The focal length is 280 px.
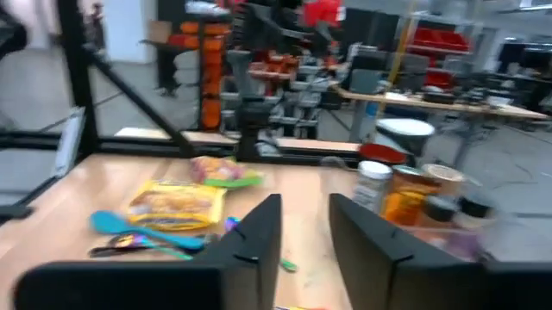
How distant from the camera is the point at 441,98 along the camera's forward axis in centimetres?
235.4

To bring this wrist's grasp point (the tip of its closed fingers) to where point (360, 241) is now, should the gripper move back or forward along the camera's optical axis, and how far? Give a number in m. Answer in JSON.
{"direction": "back", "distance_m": 0.036}

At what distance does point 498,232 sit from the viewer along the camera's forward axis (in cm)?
38.6

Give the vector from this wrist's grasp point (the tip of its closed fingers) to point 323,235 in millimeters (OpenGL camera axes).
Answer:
(64, -113, -351)

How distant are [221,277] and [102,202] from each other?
53.1cm

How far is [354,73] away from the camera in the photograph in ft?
7.08

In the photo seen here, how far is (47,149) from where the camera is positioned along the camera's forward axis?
61.3 centimetres

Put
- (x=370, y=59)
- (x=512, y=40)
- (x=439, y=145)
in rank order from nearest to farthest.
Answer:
(x=370, y=59) < (x=439, y=145) < (x=512, y=40)

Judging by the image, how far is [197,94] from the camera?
2.60m

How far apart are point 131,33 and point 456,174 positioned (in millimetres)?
5505

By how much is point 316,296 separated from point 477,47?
5.76 meters

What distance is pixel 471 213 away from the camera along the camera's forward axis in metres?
0.39

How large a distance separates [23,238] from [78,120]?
0.28 metres

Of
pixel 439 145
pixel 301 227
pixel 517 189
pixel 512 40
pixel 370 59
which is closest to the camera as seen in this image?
pixel 301 227

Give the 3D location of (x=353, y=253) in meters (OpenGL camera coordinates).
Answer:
(0.022, -0.028, -0.079)

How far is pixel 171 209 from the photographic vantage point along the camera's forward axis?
0.42 metres

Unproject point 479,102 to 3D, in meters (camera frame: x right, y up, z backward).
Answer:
(1.764, 0.473, -2.415)

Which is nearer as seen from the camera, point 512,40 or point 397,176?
point 397,176

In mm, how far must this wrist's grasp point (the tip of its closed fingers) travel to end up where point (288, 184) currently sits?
497

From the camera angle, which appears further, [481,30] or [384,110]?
[481,30]

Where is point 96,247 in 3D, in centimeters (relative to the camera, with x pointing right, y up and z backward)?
(-25.0, -12.6, -37.9)

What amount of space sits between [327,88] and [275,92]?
0.42m

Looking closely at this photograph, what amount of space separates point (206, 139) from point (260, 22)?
1.334 feet

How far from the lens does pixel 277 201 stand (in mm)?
96

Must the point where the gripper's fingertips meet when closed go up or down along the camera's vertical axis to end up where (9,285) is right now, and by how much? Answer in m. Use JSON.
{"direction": "down", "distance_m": 0.129}

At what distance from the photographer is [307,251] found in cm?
42.2

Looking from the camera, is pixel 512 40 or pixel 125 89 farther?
pixel 512 40
